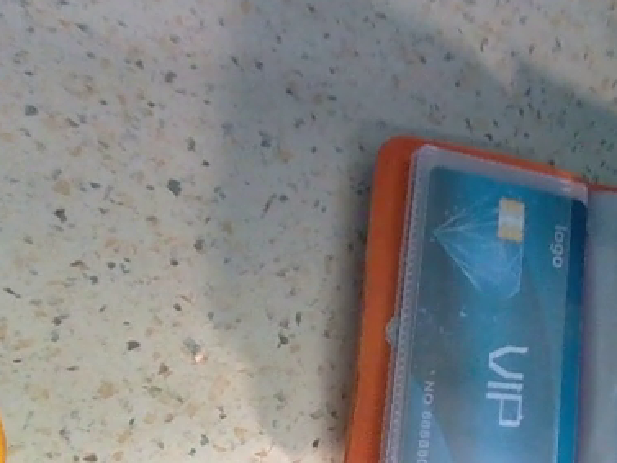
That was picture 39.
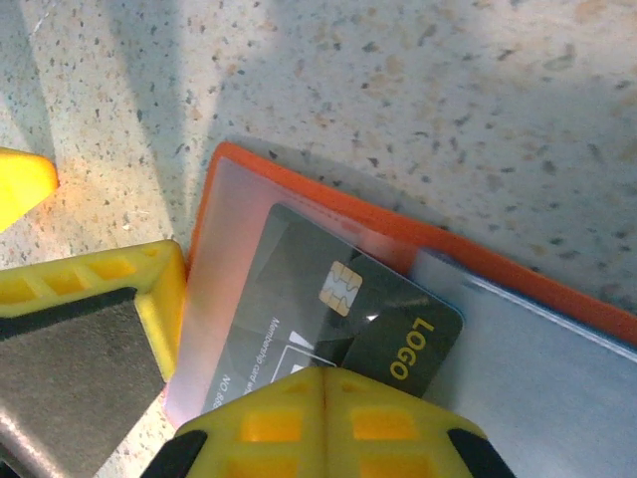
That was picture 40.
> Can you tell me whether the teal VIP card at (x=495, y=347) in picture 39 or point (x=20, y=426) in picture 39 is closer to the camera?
point (x=20, y=426) in picture 39
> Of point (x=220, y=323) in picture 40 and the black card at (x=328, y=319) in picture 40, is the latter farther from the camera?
no
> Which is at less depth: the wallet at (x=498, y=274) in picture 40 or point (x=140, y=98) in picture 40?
the wallet at (x=498, y=274) in picture 40
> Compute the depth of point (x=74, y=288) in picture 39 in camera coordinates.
15.2 cm
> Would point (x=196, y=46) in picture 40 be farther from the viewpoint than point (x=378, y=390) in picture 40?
yes
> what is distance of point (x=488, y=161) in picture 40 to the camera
8.1 cm
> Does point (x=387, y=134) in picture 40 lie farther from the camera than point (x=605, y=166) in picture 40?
yes
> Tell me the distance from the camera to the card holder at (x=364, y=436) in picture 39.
15.8 cm
